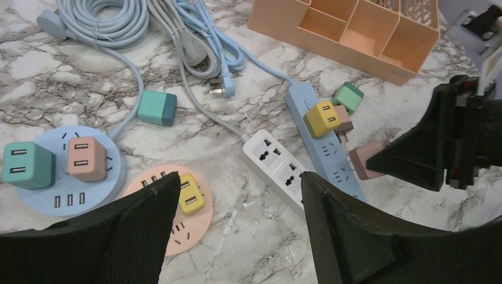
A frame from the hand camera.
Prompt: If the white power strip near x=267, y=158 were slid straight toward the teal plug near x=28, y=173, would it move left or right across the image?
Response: Left.

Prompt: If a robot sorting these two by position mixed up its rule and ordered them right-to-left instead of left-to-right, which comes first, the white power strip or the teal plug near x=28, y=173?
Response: The white power strip.

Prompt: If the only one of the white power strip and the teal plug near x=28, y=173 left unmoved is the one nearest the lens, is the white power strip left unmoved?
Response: No.

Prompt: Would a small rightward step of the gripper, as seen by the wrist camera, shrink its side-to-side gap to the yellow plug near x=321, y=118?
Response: Yes.

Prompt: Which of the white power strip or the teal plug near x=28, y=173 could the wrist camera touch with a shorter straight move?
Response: The teal plug.

